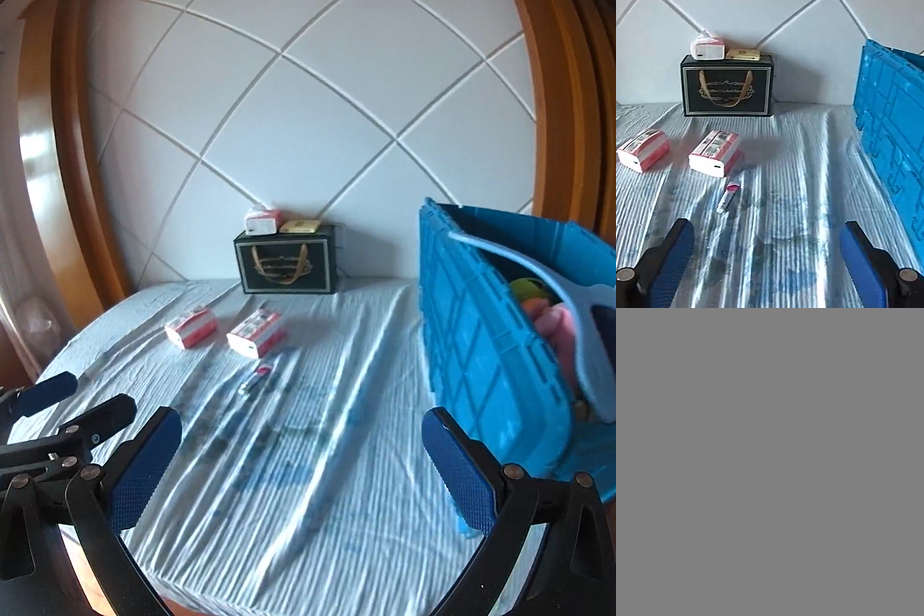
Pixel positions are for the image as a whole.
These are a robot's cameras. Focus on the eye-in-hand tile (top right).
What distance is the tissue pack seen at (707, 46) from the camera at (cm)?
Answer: Maybe 67.2 centimeters.
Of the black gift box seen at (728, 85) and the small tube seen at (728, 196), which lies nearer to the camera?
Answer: Should be the small tube.
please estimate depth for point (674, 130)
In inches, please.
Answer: Point (674, 130) sits about 28.5 inches away.
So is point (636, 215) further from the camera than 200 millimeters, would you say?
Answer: Yes.
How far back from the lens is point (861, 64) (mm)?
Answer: Estimated at 608 millimeters.
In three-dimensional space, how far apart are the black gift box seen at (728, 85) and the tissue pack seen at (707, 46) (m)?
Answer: I'd say 0.134 meters.
